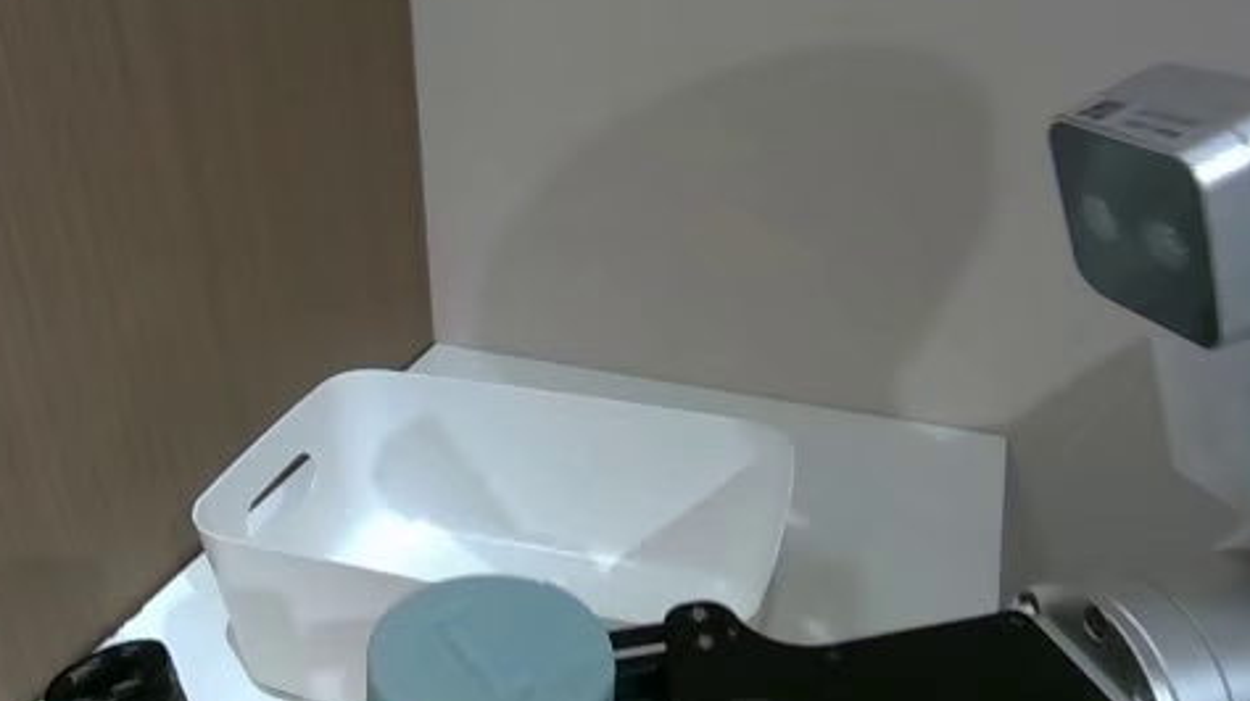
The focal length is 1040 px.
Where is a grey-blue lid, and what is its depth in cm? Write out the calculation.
Location: (486, 668)
Endpoints: (367, 694), (613, 694)
Size in the image = 613 - 367 = 246 px
Actual size ≈ 4.6 cm
Depth = focal length × actual size / size in the image = 1040 × 4.6 / 246 = 19.4 cm
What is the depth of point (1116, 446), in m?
0.74
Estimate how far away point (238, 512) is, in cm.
59.2
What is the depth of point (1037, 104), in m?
0.67
